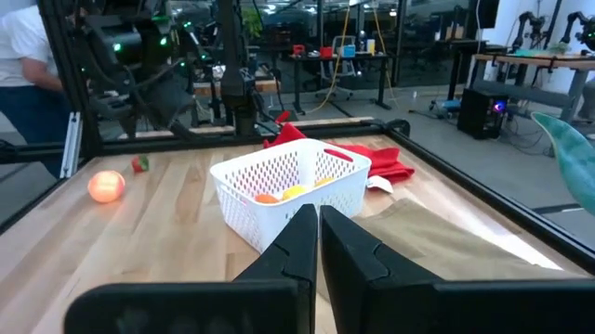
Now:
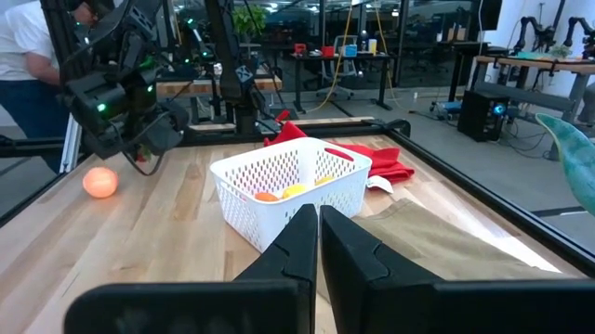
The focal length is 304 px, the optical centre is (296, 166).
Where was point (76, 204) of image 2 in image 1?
[77, 209]
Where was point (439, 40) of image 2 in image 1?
[437, 39]
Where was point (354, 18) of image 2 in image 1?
[352, 18]
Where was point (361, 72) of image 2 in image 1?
[359, 72]
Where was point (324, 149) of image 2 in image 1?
[324, 150]
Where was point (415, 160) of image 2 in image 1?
[414, 159]
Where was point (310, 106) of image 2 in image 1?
[310, 107]
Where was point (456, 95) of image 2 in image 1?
[456, 93]
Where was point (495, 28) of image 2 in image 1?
[493, 26]
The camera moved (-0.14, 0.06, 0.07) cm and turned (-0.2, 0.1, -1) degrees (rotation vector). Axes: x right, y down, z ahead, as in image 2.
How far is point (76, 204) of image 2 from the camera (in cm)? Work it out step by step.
Match in image 1: (77, 209)
Lens distortion: small
Corrected for the turn = (77, 209) rotated by (0.2, -0.1, 1) degrees = (76, 204)
Parallax in x = 76 − 76 = 0 px, too small to triangulate
Estimated depth ≈ 48.6 cm
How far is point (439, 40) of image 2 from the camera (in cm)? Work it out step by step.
Match in image 1: (437, 39)
Lens distortion: small
Corrected for the turn = (437, 39) rotated by (0.2, -0.1, 1) degrees = (439, 40)
Parallax in x = 439 − 439 = 0 px, too small to triangulate
Estimated depth ≈ 368.3 cm
